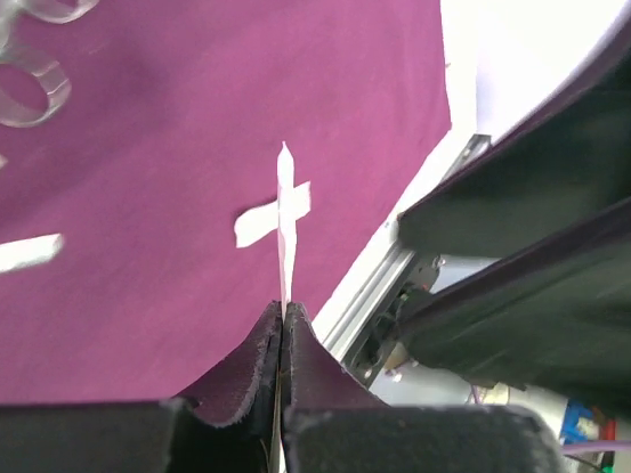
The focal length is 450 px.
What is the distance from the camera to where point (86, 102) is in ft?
0.612

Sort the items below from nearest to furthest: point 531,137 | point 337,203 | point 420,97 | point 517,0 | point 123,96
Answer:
1. point 531,137
2. point 123,96
3. point 337,203
4. point 420,97
5. point 517,0

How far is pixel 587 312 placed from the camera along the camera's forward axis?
86 millimetres

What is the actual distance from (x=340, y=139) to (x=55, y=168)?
210 mm

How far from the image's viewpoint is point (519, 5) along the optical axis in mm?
492

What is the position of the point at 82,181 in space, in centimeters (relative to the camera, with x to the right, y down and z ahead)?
(-10.3, -2.4, 19.4)

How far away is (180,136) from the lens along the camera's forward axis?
22.9 cm

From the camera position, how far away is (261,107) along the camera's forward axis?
269 millimetres

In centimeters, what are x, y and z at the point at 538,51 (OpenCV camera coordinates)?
(26.0, -21.6, 51.6)

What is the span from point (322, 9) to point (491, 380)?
267mm

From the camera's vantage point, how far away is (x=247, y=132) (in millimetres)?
264

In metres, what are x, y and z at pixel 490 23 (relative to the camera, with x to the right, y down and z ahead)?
(0.206, -0.251, 0.519)

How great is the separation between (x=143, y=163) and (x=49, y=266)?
6.3 centimetres

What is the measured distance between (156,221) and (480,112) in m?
0.514

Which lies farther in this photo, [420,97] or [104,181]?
[420,97]

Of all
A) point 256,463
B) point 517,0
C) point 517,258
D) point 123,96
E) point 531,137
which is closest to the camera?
point 256,463

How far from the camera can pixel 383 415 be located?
3.3cm

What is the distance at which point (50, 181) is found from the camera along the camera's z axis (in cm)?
18.3

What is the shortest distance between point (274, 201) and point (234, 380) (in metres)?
0.220

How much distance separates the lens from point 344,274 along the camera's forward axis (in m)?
0.393

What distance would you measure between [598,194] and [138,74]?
191mm

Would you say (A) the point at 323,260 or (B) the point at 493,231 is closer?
(B) the point at 493,231

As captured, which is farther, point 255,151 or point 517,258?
point 255,151
